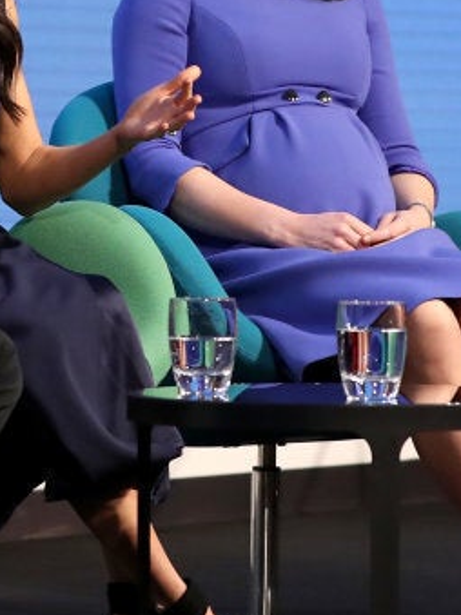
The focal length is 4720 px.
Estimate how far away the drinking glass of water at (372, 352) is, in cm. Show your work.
Edges: (370, 300), (370, 405)
Actual size ≈ 12.2 cm
Size in the image = 405 - 300 = 105 px
Distance = focal length · actual size / size in the image = 4720 · 12.2 / 105 = 548.4 cm
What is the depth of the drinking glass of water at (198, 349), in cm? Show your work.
Edges: (202, 298), (202, 401)
Actual size ≈ 12.3 cm
Size in the image = 401 - 298 = 103 px
Distance = focal length · actual size / size in the image = 4720 · 12.3 / 103 = 563.7 cm
